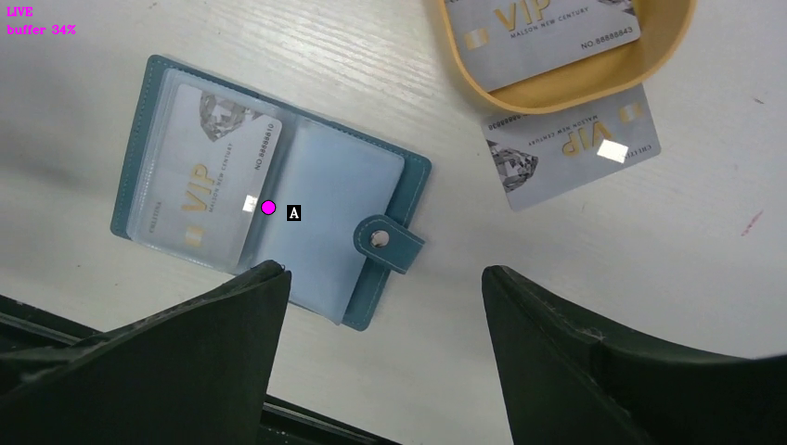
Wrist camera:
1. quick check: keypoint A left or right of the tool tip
left
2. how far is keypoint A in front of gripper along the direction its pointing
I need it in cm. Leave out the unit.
6.0
